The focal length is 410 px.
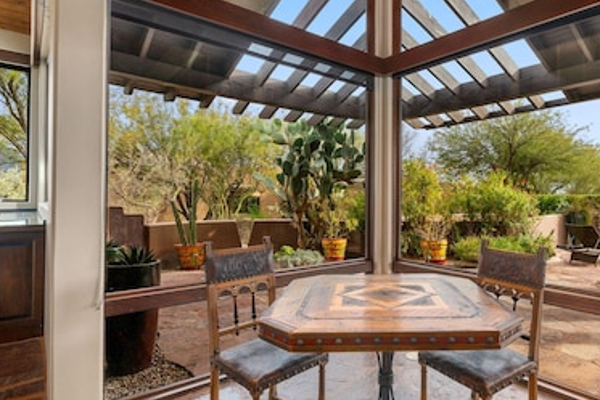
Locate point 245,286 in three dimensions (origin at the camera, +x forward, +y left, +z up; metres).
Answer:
(2.49, 0.28, -0.50)

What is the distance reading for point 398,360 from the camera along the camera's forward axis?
327 cm

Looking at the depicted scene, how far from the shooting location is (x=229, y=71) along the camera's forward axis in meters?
3.25

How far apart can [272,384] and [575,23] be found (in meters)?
2.84

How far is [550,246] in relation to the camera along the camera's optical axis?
9.26 feet

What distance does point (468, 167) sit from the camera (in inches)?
137

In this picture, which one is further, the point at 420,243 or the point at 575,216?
the point at 420,243

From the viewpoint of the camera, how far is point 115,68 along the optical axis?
2.69 metres

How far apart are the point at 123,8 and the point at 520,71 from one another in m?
2.81

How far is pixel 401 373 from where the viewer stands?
9.94ft

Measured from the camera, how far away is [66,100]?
2.47m

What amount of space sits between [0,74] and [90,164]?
13.9ft

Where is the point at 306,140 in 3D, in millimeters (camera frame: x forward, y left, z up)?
(4010, -106, 577)

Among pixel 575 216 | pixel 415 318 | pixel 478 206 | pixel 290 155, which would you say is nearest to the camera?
pixel 415 318

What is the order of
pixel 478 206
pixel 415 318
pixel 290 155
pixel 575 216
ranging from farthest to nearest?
pixel 290 155 > pixel 478 206 > pixel 575 216 > pixel 415 318

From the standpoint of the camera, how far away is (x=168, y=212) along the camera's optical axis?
3.15 metres

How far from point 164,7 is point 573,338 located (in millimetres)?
4144

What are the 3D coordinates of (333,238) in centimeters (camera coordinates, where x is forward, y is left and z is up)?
(395, -36, -37)

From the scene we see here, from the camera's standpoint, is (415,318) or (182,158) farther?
(182,158)

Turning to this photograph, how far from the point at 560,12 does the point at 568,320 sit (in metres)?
2.87

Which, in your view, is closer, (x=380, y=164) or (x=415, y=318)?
(x=415, y=318)

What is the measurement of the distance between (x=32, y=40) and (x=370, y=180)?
408cm

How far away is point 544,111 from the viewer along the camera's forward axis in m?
2.93
